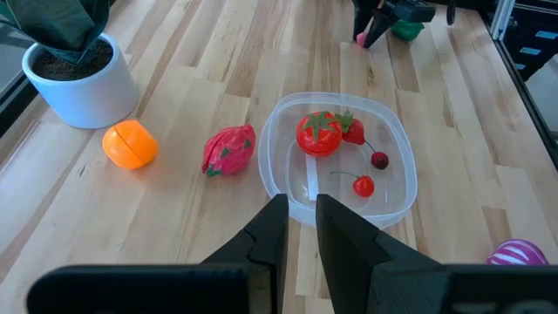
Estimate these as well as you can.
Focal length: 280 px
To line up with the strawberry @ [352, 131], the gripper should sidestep right.
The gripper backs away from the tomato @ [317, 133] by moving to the left.
